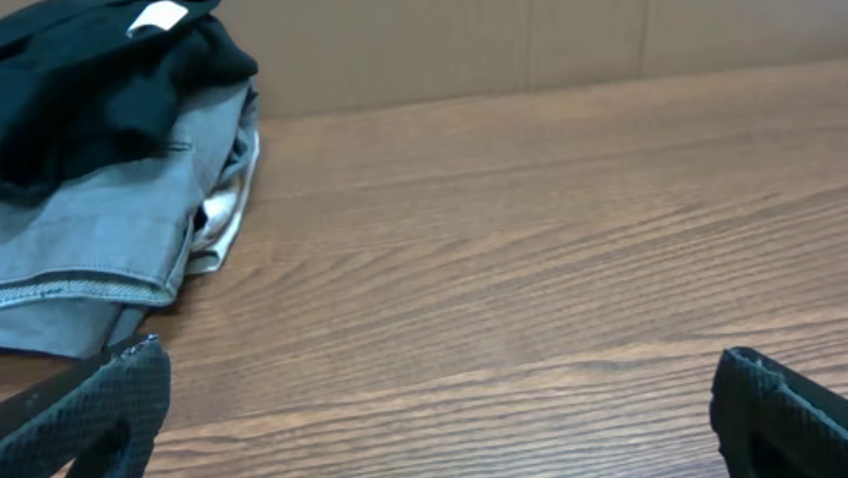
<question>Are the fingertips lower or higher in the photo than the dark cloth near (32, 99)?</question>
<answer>The fingertips are lower in the photo.</answer>
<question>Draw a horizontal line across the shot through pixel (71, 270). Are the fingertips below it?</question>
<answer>Yes.</answer>
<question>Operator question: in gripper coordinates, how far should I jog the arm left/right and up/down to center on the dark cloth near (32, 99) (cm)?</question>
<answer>Move the gripper 22.2 centimetres to the left and 3.1 centimetres down.</answer>
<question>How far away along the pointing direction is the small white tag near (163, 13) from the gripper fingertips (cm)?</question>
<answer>About 29.4 centimetres.</answer>
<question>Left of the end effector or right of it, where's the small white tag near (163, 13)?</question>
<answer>Left!</answer>
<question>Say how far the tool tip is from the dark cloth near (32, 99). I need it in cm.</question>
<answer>Around 31.2 centimetres, I'd say.</answer>
